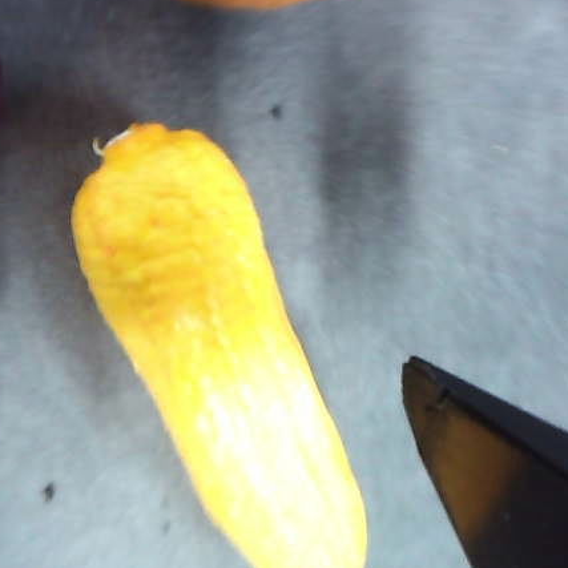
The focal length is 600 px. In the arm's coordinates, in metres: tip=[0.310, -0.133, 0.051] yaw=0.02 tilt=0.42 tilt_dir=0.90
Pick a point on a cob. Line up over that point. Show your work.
Cob: pixel (205, 351)
Going straight down, the gripper lands at: (194, 373)
Error right in the image ≈ 0.002 m
Error up in the image ≈ 0.005 m
Image right, in the arm's axes = (cos(yaw), sin(yaw)) = (cos(0.02), sin(0.02)) = (1.000, 0.020)
Image up, in the arm's axes = (-sin(yaw), cos(yaw)) = (-0.020, 1.000)
Move = error right × image right + error up × image up = 0.002 × (1.000, 0.020) + 0.005 × (-0.020, 1.000) = (0.002, 0.005) m
New position = tip + move = (0.310, -0.133) + (0.002, 0.005) = (0.312, -0.128) m
Length of the move = √(0.002² + 0.005²) = 0.005 m
Already lined up (within 0.02 m)? 0.005 < 0.02, so yes
